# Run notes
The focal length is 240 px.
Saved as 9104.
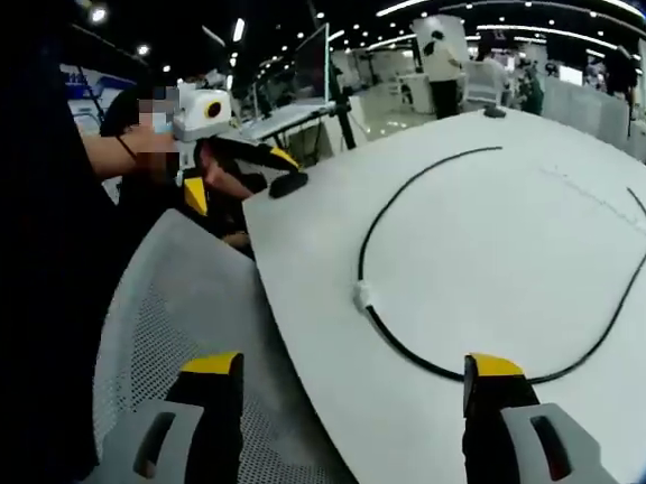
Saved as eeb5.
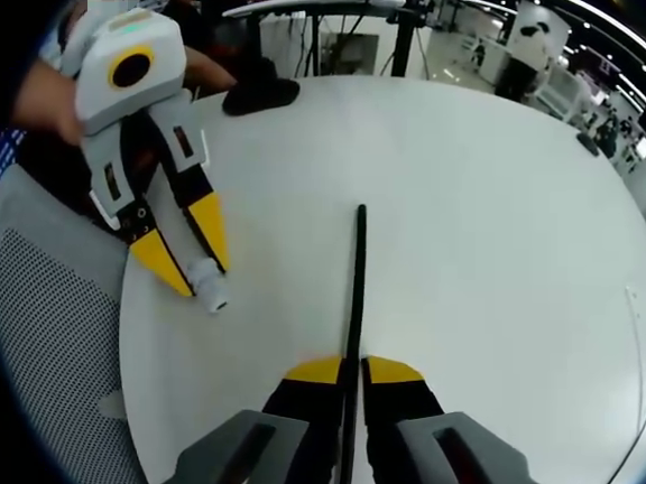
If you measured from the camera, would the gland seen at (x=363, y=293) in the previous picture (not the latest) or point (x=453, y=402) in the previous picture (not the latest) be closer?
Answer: point (x=453, y=402) in the previous picture (not the latest)
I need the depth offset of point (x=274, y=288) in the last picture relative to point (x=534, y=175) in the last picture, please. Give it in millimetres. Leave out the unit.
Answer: -61
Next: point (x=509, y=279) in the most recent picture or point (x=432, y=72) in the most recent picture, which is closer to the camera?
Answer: point (x=509, y=279) in the most recent picture
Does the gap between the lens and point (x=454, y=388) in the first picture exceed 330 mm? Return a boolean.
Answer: False
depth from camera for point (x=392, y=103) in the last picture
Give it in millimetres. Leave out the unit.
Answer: 265
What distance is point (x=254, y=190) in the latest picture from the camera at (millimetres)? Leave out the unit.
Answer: 186
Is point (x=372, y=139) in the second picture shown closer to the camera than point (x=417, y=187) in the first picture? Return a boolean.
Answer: True
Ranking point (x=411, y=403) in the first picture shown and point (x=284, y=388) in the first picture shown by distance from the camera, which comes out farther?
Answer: point (x=284, y=388) in the first picture shown
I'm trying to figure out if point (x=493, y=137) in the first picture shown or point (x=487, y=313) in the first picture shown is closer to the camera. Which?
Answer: point (x=487, y=313) in the first picture shown
